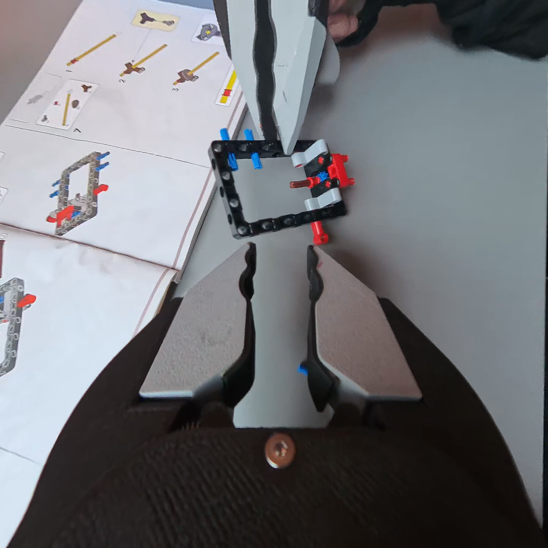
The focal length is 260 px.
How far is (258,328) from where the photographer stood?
0.564 feet

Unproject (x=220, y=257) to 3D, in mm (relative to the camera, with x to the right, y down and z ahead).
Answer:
(-38, -12, 188)

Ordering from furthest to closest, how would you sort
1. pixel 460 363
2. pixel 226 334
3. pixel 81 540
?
pixel 460 363 → pixel 226 334 → pixel 81 540

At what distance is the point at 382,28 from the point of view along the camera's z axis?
24.4cm

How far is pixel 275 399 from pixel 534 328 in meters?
0.175

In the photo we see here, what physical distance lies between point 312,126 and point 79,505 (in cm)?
24.5

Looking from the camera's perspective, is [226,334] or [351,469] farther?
[226,334]

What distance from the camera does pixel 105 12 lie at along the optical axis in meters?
0.258

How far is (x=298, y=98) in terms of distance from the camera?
0.478 feet

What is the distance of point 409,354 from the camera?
0.072 m

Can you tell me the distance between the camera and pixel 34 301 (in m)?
0.176

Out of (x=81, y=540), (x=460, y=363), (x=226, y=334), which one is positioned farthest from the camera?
(x=460, y=363)

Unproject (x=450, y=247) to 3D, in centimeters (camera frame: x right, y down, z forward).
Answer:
(12.8, -2.0, 18.1)

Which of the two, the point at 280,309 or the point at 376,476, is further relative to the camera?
the point at 280,309

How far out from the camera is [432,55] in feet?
0.761

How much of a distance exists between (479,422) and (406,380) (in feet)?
0.053

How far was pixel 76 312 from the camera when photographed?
17.3cm

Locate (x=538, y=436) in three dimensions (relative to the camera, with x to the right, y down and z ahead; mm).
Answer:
(156, 95, 147)

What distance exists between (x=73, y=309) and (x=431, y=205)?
10.34 inches

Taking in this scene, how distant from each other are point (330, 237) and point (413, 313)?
7.7 centimetres

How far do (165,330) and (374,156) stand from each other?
203 mm

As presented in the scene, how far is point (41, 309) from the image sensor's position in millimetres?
175
